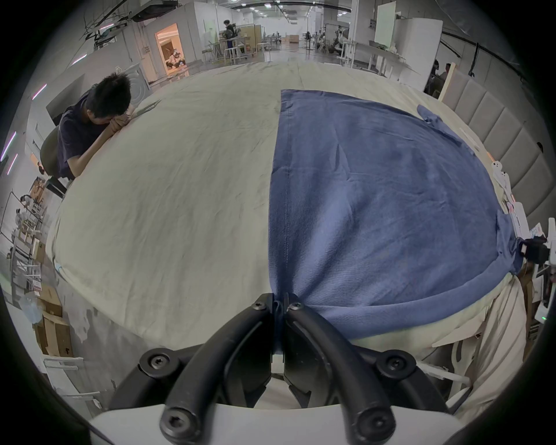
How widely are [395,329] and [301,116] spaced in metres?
0.340

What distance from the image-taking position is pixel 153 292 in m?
0.129

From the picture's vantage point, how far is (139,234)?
0.523 feet

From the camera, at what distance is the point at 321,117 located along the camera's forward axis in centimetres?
25.7

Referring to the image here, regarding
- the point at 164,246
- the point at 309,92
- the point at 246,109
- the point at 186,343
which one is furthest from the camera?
the point at 309,92

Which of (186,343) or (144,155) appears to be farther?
(144,155)

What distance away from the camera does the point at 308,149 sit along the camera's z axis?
0.211 metres

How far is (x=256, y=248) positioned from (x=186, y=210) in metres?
0.097

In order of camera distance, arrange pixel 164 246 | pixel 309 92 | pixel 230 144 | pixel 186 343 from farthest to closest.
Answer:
1. pixel 309 92
2. pixel 230 144
3. pixel 164 246
4. pixel 186 343

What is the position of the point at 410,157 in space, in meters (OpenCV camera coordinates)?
(0.232, -0.115, 0.213)

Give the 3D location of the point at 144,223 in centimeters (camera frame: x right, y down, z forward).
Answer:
(-17.0, 0.1, 16.6)

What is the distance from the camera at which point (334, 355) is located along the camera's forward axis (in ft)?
0.159

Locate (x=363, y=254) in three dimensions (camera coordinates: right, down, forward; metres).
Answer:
(0.082, 0.030, 0.144)

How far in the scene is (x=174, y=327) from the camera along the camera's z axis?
0.382ft

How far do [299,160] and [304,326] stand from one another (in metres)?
0.185

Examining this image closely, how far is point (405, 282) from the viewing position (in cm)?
12.8

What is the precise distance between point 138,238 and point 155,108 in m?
0.564

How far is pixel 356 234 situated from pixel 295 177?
0.093 m

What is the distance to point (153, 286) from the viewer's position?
132 millimetres

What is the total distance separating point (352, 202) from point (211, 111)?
0.346 meters

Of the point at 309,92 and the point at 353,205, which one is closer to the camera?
the point at 353,205

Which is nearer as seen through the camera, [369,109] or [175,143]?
[175,143]

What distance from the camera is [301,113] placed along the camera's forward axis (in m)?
0.264
